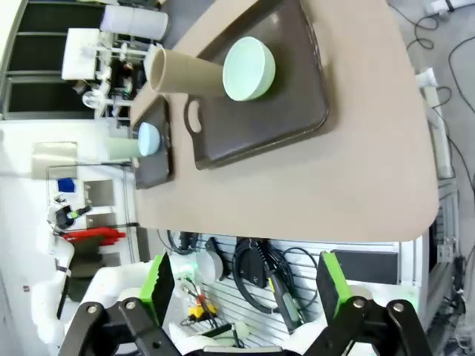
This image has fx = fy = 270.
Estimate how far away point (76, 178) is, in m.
3.62
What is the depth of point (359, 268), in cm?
48.0
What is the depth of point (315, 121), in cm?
39.6
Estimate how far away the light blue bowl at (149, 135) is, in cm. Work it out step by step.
True size ≈ 10.4 cm
Edge pixels: (149, 124), (149, 155)
Size in pixels = 155 - 124 = 31 px
Distance from the camera = focal length · true size / size in pixels = 270 · 10.4 / 31 = 90.6 cm
